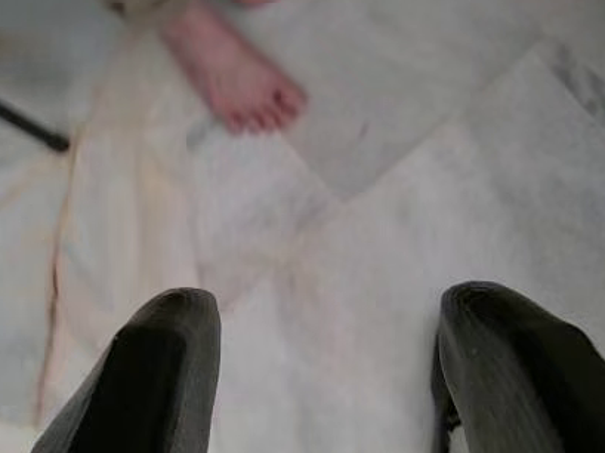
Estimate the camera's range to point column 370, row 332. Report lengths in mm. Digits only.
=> 667
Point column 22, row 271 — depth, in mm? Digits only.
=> 754
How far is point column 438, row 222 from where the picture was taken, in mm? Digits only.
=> 681
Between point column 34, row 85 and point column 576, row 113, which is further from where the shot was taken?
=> point column 34, row 85
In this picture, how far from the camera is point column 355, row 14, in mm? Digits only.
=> 746
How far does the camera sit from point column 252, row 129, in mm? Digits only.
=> 719
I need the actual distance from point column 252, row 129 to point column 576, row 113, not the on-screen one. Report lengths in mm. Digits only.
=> 369
